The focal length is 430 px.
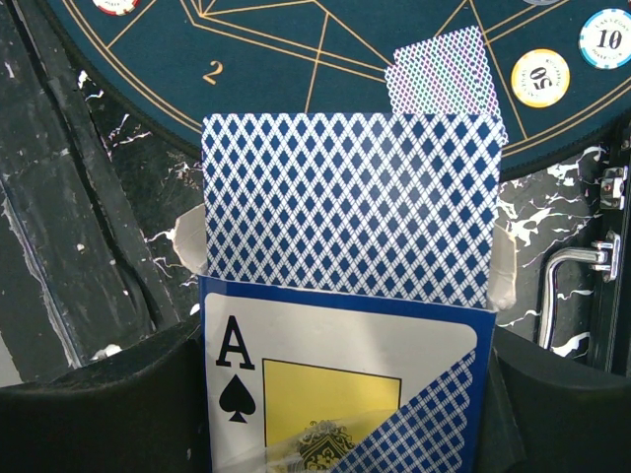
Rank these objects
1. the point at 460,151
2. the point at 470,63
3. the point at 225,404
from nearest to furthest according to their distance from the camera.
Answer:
the point at 460,151 → the point at 225,404 → the point at 470,63

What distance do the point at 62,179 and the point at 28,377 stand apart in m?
0.171

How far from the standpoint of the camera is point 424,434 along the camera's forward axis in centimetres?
8.7

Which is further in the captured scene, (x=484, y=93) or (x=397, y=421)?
(x=484, y=93)

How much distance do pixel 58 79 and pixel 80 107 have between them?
0.095ft

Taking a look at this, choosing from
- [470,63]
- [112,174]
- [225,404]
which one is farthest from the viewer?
[112,174]

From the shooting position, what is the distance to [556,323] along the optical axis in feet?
1.016

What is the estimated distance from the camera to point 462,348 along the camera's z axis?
0.082 m

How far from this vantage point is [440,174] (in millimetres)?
80

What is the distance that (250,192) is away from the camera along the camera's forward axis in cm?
9.1

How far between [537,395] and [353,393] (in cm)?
3.8

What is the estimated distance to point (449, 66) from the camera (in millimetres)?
301

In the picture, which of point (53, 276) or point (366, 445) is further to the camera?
point (53, 276)

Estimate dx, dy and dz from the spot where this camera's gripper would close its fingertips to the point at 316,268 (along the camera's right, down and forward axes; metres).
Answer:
(-0.007, -0.014, -0.061)

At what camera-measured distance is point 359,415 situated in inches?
3.53

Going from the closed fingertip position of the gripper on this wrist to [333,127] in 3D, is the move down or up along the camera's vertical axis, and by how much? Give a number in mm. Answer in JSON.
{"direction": "up", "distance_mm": 42}

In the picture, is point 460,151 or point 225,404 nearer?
point 460,151

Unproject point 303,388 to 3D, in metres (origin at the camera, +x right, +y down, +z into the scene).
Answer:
(-0.003, 0.033, 0.092)

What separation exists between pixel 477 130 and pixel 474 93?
0.252 meters

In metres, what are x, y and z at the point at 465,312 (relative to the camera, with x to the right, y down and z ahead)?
(0.029, 0.015, 0.081)

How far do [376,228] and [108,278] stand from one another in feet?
1.090

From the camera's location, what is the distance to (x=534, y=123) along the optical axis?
0.295m

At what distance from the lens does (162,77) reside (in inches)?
13.04

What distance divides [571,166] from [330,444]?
0.293 meters

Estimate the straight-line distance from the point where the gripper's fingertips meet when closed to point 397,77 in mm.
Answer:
215

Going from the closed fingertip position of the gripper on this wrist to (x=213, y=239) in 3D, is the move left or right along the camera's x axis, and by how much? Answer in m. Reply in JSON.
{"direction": "left", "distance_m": 0.030}

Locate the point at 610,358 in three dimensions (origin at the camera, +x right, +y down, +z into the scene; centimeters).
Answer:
(20.2, 8.3, 27.6)
